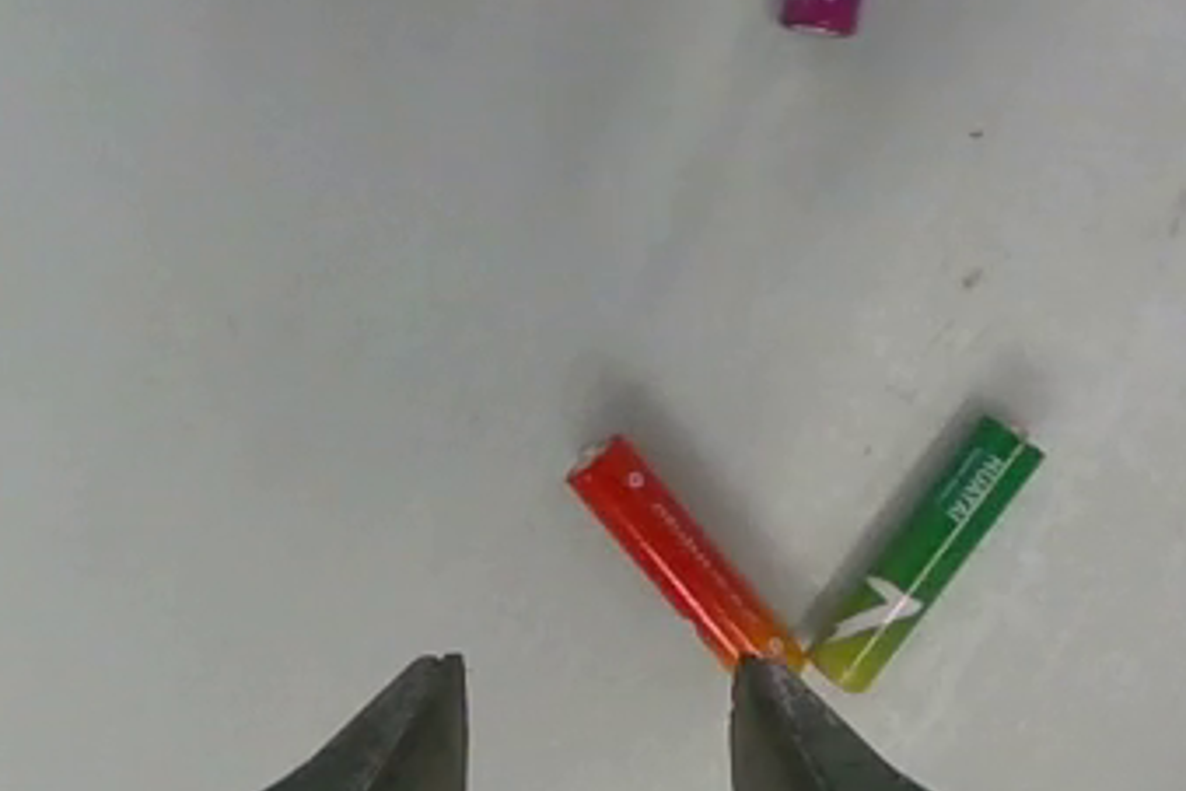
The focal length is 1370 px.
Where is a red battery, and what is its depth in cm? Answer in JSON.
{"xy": [617, 488], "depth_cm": 18.9}
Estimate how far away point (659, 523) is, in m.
0.190
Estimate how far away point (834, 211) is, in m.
0.185
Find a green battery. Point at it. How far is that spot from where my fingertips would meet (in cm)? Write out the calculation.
Where the fingertips would meet: at (595, 690), depth ≈ 14.9 cm
Green battery: at (991, 470), depth ≈ 18.5 cm
Ahead = object depth − fingertip depth = 18.5 − 14.9 = 3.6 cm
Right of the fingertips ≈ 5.3 cm
Down from the fingertips ≈ -2.6 cm
Distance = √(ahead² + right² + down²) = √(3.6² + 5.3² + (-2.6)²) = 6.9 cm
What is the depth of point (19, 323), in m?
0.193
